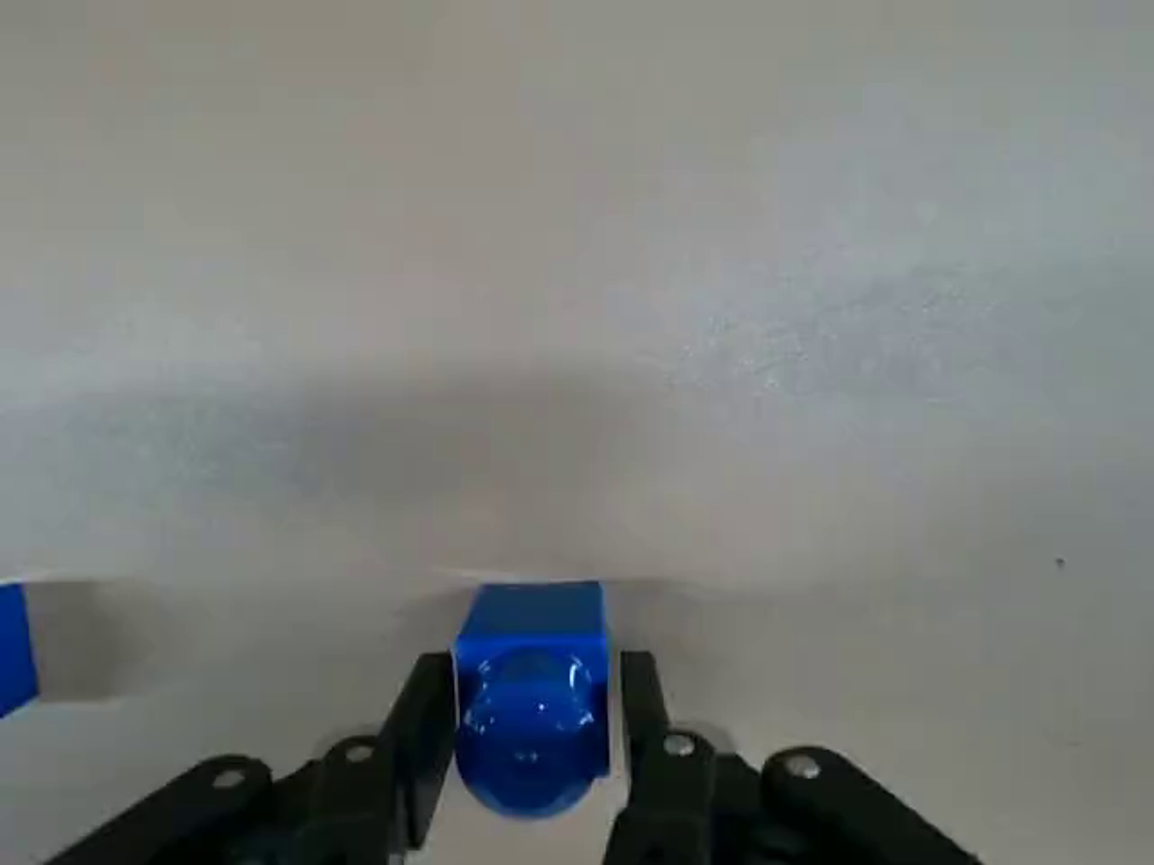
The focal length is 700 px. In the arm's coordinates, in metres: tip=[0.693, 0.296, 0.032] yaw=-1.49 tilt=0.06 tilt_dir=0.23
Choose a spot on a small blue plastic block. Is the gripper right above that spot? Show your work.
Small blue plastic block: pixel (531, 649)
Going straight down, the gripper lands at: (541, 679)
Error right in the picture ~ -0.002 m
Error up in the picture ~ 0.010 m
Picture right, in the arm's axes = (cos(yaw), sin(yaw)) = (cos(-1.49), sin(-1.49)) = (0.081, -0.997)
Picture up, in the arm's axes = (-sin(yaw), cos(yaw)) = (0.997, 0.081)
Move = error right * picture right + error up * picture up = -0.002 * (0.081, -0.997) + 0.010 * (0.997, 0.081) = (0.010, 0.003) m
Target = tip + move = (0.693, 0.296) + (0.010, 0.003) = (0.703, 0.299) m
Distance to move = sqrt(0.010**2 + 0.003**2) = 0.010 m
Lined up (within 0.02 m)? 0.010 < 0.02, so yes
